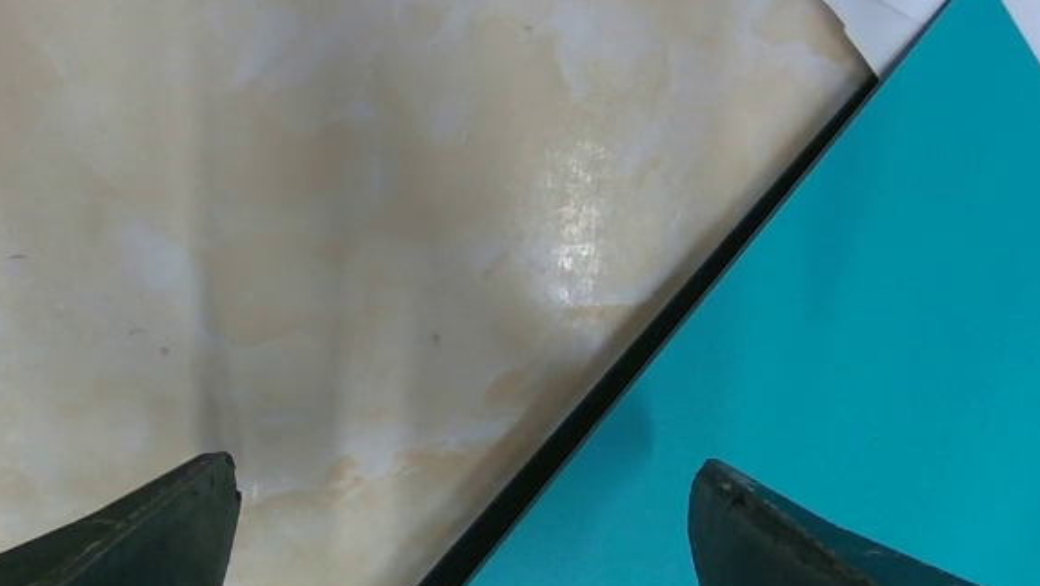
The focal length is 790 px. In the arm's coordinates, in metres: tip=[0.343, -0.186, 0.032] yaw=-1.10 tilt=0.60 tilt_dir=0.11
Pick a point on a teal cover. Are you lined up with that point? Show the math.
Teal cover: pixel (937, 361)
Spot straight below the gripper: (436, 447)
Error right in the picture: about 0.115 m
Error up in the picture: about 0.013 m
Picture right, in the arm's axes = (cos(yaw), sin(yaw)) = (cos(-1.10), sin(-1.10)) = (0.454, -0.891)
Picture up, in the arm's axes = (-sin(yaw), cos(yaw)) = (0.891, 0.454)
Move = error right * picture right + error up * picture up = 0.115 * (0.454, -0.891) + 0.013 * (0.891, 0.454) = (0.064, -0.097) m
Target = tip + move = (0.343, -0.186) + (0.064, -0.097) = (0.407, -0.283) m
Length of the move = sqrt(0.064^2 + (-0.097)^2) = 0.116 m
Lined up (within 0.02 m)? 0.116 >= 0.02, so no
